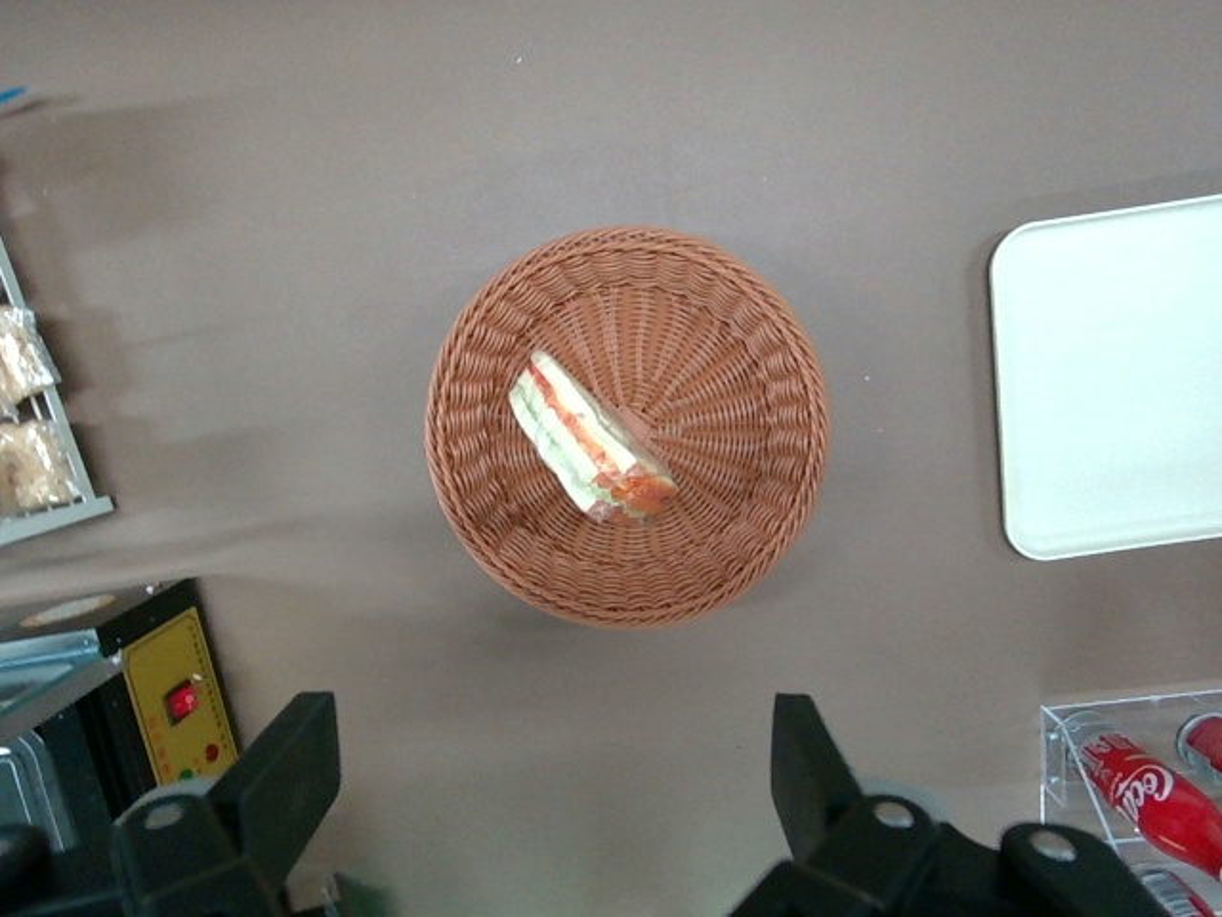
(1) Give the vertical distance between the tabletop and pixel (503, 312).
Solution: 3.8 cm.
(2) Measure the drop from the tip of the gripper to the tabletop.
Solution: 43.5 cm.
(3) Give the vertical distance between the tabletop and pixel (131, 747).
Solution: 12.3 cm.
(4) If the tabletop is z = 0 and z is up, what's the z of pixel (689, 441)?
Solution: 1.7 cm.
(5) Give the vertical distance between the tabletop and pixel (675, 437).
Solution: 1.7 cm.
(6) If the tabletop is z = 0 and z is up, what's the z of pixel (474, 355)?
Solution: 3.8 cm.
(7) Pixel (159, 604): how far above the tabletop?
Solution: 5.2 cm.
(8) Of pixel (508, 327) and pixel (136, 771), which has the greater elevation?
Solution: Pixel (136, 771).
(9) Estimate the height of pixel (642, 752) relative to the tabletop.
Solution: 0.0 cm.
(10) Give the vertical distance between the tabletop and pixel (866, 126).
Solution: 0.0 cm.
